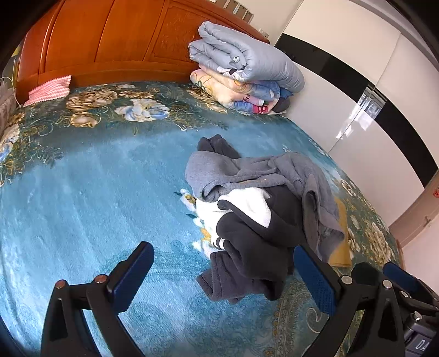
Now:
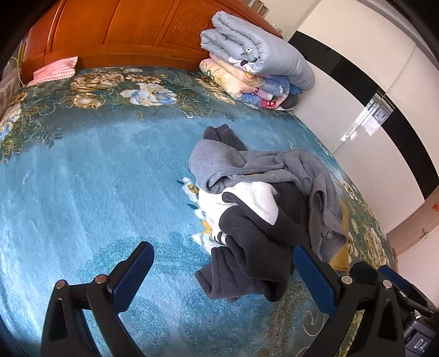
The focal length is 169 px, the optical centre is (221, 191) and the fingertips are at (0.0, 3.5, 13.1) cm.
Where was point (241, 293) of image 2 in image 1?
[241, 293]
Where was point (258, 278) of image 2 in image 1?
[256, 278]
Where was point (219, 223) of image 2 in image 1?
[216, 229]
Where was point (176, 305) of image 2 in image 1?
[180, 309]
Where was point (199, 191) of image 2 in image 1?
[196, 201]
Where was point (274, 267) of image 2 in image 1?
[271, 267]
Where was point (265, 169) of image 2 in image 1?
[257, 175]
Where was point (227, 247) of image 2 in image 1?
[225, 251]
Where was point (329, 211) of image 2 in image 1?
[324, 209]
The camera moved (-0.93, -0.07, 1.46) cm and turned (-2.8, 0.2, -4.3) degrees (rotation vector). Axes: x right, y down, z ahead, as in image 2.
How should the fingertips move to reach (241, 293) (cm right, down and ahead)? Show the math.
In image 1: (241, 293)
Lens distortion: too large to triangulate
Estimated depth ≈ 17.1 cm
Right of the camera ≈ 2.4 cm
Down from the camera ≈ 11.9 cm
Offset = (right, down, depth) - fingertips = (2.4, 11.9, 17.1) - (0.0, 3.5, 13.1) = (2.4, 8.4, 4.0) cm
Between the fingers? no
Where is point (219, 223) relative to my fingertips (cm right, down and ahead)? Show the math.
In image 1: (216, 229)
Lens distortion: small
Corrected for the turn = (216, 229) rotated by (2.8, -0.2, 4.3) degrees = (213, 220)
Parallax in x = 213 - 219 = -6 px, too small to triangulate
Estimated depth ≈ 22.0 cm
Right of the camera = (x - centre x) · depth / focal length = (219 - 221) · 22.0 / 169 = -0.3 cm
Down from the camera = (y - centre y) · depth / focal length = (223 - 191) · 22.0 / 169 = 4.2 cm
Offset = (right, down, depth) - fingertips = (-0.3, 4.2, 22.0) - (0.0, 3.5, 13.1) = (-0.3, 0.7, 8.9) cm
Between the fingers? no
